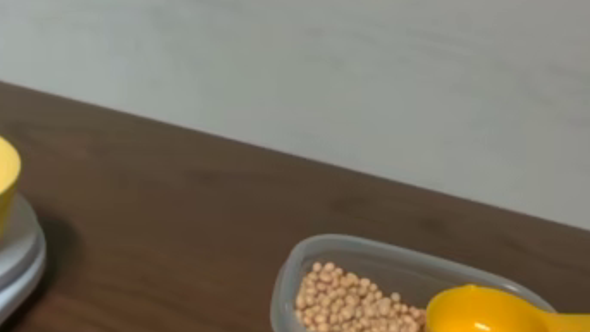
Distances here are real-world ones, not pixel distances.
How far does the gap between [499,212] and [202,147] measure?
12.55 inches

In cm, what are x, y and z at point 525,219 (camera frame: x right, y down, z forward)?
(23.4, 5.6, 59.0)

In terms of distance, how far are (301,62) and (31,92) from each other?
328 mm

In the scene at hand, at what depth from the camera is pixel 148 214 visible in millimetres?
459

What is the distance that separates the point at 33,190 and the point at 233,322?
0.733ft

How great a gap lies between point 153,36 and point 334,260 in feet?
1.18

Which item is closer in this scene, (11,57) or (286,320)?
(286,320)

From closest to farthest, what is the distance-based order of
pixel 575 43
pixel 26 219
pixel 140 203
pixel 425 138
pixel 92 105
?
pixel 26 219, pixel 140 203, pixel 575 43, pixel 425 138, pixel 92 105

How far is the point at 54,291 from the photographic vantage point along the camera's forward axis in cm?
34.9

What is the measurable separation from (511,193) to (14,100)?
0.56 meters

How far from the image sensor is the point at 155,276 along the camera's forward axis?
38.6 centimetres

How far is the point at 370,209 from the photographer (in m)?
0.54

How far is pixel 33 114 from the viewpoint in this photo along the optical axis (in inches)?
23.50

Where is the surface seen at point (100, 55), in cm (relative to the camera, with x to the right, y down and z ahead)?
(-21.3, -11.9, 60.5)

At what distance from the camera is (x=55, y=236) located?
0.41m

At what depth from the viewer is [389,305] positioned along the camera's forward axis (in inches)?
12.74

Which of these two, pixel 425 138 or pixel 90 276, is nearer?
pixel 90 276

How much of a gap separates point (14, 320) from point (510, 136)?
1.564 feet

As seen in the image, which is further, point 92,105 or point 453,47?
point 92,105

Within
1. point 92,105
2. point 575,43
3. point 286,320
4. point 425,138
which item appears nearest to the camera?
point 286,320

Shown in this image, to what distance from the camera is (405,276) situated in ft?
1.13

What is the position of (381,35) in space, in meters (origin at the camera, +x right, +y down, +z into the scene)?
(0.080, -0.123, 0.554)

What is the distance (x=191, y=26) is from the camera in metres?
0.58
